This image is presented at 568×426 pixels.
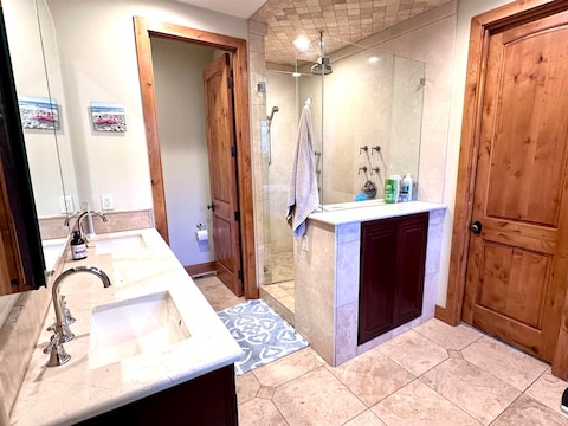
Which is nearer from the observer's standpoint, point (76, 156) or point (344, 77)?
point (76, 156)

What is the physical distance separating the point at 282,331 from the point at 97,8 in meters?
2.69

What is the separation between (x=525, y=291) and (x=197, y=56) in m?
3.80

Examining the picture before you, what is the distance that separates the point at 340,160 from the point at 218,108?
132 centimetres

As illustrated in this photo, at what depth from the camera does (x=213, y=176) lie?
340cm

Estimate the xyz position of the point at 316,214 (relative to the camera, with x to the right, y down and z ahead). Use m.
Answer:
(0.24, 0.01, 2.05)

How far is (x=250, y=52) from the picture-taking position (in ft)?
8.68

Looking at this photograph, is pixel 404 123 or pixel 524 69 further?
pixel 404 123

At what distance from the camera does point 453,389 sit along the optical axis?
1734 mm

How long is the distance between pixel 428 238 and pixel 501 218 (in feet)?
1.72

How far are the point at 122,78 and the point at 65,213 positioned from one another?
1.14m

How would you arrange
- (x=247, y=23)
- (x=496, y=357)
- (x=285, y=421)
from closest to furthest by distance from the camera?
1. (x=285, y=421)
2. (x=496, y=357)
3. (x=247, y=23)

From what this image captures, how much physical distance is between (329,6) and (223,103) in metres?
1.23

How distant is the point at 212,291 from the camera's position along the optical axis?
3.28m

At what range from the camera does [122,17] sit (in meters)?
2.20

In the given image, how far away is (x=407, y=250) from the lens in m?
2.21

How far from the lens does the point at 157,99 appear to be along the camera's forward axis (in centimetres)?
330

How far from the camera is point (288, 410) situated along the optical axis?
5.53 ft

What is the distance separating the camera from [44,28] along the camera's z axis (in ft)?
5.59

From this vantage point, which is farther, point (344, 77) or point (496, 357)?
point (344, 77)

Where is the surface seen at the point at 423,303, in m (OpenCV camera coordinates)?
(1.19, 0.77, 2.42)

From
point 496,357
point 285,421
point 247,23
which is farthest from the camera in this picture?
point 247,23

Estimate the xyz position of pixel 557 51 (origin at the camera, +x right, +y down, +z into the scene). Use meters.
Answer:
(1.67, -0.99, 1.67)
